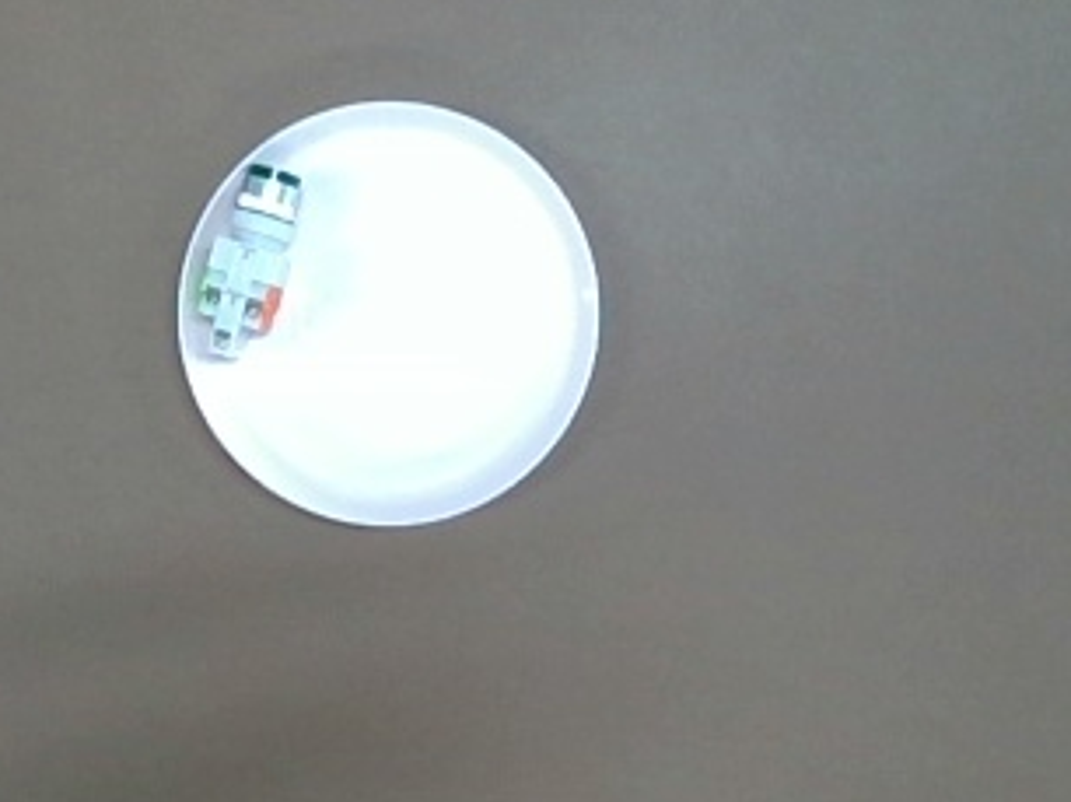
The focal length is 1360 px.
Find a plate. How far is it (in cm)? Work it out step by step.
Location: (418, 376)
Edges: (388, 103), (388, 523)
Span in the image = 523 − 103 = 420 px
Real span ≈ 18.6 cm
Distance = focal length × real span / span in the image = 1360 × 18.6 / 420 = 60.2 cm
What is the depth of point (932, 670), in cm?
62.0
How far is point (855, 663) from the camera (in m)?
0.62
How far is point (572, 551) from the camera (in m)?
0.62
